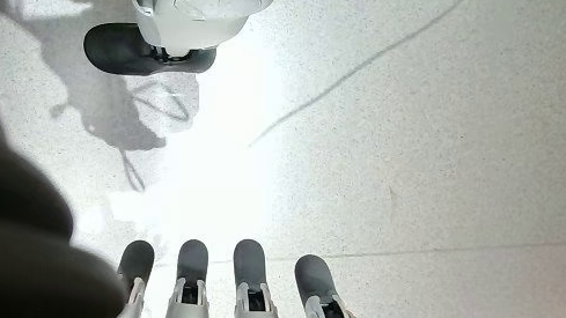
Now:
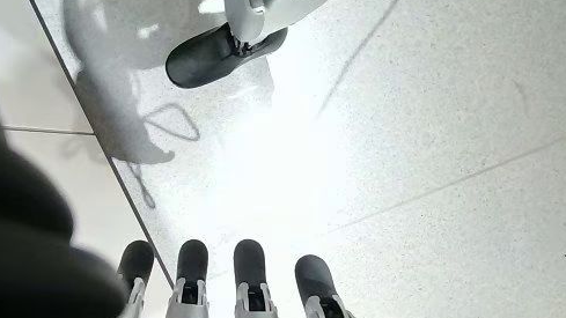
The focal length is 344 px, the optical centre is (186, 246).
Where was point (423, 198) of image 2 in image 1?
[286, 262]
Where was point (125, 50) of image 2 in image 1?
[49, 3]
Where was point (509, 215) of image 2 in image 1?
[351, 302]
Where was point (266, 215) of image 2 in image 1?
[144, 228]
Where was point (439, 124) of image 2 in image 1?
[318, 201]
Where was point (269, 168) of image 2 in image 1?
[159, 183]
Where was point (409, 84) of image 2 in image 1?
[304, 156]
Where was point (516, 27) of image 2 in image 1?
[407, 141]
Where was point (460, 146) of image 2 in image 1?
[329, 227]
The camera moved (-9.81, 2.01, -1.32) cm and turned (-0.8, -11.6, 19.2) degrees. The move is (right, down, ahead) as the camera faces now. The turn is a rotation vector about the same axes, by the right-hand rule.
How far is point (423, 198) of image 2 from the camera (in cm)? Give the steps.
Match in image 1: (286, 262)
Lens distortion: small
With the camera's turn undone = (286, 262) rotated by (0.8, 11.6, -19.2) degrees = (365, 209)
Disparity in x = 365 − 423 = -58 px
Pixels from centre = 365 − 186 = 179 px
Depth = (focal length × move right − pixels from centre × move ahead) ÷ disparity = (344 × (-9.81) − 179 × (-1.32)) ÷ (-58) = (-3374.64 − (-236.28)) ÷ (-58) = -3138.36 ÷ (-58) = 54.1 cm
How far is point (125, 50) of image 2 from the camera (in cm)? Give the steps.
Match in image 1: (49, 3)
Lens distortion: small
With the camera's turn undone = (49, 3) rotated by (0.8, 11.6, -19.2) degrees = (56, 59)
Disparity in x = 56 − 125 = -69 px
Pixels from centre = 56 − 186 = -130 px
Depth = (focal length × move right − pixels from centre × move ahead) ÷ disparity = (344 × (-9.81) − (-130) × (-1.32)) ÷ (-69) = (-3374.64 − 171.6) ÷ (-69) = -3546.24 ÷ (-69) = 51.4 cm
